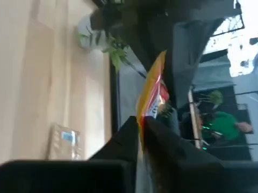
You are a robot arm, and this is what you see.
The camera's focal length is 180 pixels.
### Side offset from my fingertips to the yellow sachet located at (153,88) in centimetres? Roughly is fine.
1 cm to the right

### how far till the fingertips are even with the yellow sachet located at (153,88)
Use centimetres. Roughly is fine.
1 cm

### Up or down, going by the wrist camera, to point the end effector at the yellow sachet located at (153,88)?
up

